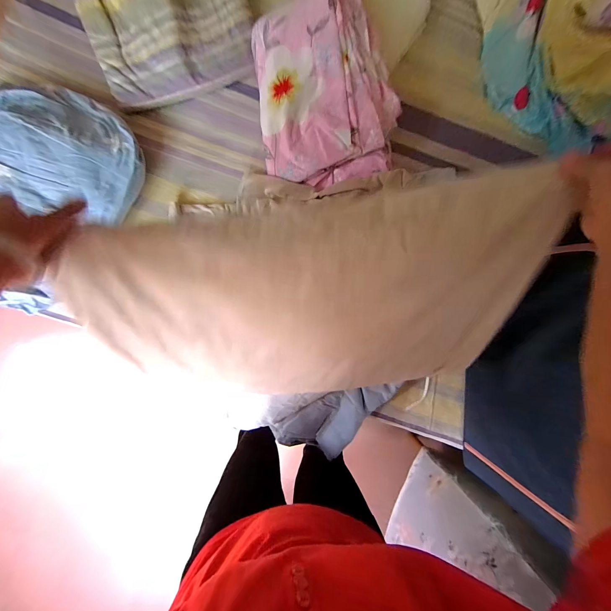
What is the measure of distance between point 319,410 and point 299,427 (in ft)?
0.21

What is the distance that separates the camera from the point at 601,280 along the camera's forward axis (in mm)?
263

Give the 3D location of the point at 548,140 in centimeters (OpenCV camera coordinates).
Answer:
(66.0, -44.9, 72.7)

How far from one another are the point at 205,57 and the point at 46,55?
0.42m

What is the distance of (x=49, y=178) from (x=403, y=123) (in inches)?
32.97

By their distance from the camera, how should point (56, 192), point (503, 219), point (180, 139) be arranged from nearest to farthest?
point (503, 219) → point (56, 192) → point (180, 139)

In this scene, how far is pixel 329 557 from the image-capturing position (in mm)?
270

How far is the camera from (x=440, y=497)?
89.3 cm

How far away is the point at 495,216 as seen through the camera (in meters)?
0.31

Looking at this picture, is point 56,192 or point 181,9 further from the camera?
point 181,9

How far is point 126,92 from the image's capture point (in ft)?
2.06

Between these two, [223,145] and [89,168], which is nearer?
[89,168]

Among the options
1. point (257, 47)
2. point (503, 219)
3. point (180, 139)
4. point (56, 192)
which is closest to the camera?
point (503, 219)

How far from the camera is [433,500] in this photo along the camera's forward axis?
912 millimetres

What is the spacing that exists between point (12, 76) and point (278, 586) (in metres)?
1.10

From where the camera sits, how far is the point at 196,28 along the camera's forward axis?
635mm

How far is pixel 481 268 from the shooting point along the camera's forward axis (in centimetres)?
35.1

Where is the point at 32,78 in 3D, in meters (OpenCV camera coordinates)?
(-0.669, -0.554, 0.654)

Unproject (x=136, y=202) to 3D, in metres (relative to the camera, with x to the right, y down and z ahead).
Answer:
(-0.393, -0.239, 0.622)

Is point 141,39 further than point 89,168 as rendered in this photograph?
Yes

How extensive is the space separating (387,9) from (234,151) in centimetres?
51.2

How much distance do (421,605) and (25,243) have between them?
0.47 meters

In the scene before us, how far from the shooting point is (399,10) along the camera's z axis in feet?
2.18
